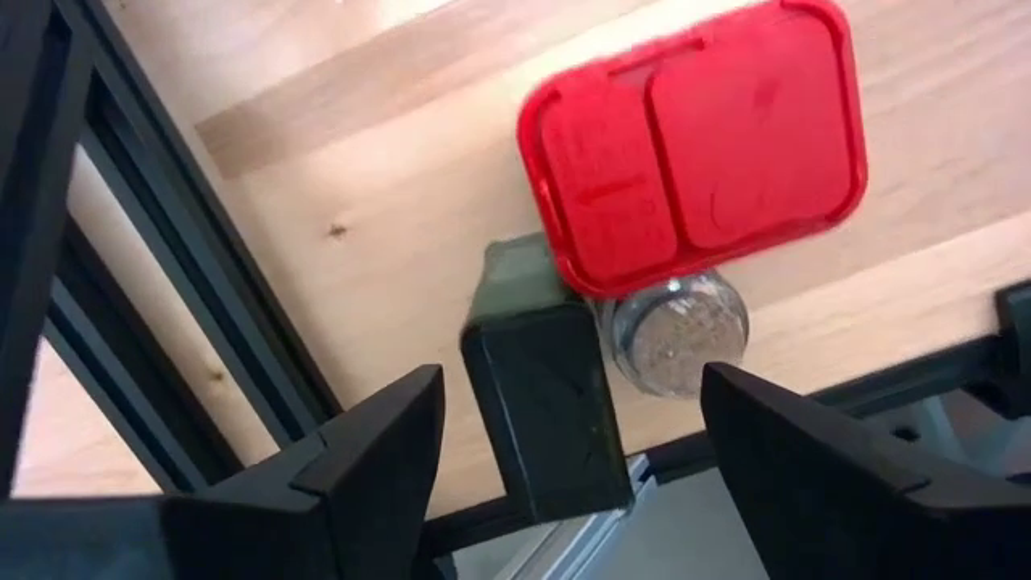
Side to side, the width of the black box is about 0.031 meters.
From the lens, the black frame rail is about 0.182 meters away.
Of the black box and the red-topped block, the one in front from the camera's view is the red-topped block.
